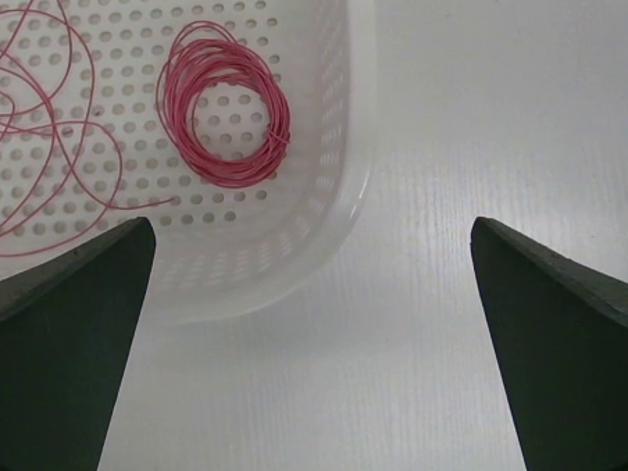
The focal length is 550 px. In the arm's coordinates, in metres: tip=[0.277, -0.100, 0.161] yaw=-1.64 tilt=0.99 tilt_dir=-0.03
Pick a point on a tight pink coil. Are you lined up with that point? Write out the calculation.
Tight pink coil: at (199, 63)
Where the gripper would land, going straight down: (321, 229)
Error right in the image: about -0.071 m
Error up in the image: about 0.090 m
Image right, in the arm's axes = (cos(yaw), sin(yaw)) = (cos(-1.64), sin(-1.64)) = (-0.069, -0.998)
Image up, in the arm's axes = (-sin(yaw), cos(yaw)) = (0.998, -0.069)
Move = error right * image right + error up * image up = -0.071 * (-0.069, -0.998) + 0.090 * (0.998, -0.069) = (0.095, 0.065) m
New position = tip + move = (0.277, -0.100) + (0.095, 0.065) = (0.372, -0.035) m
Length of the move = sqrt(0.095^2 + 0.065^2) = 0.115 m
Lined up (within 0.02 m)? 0.115 >= 0.02, so no
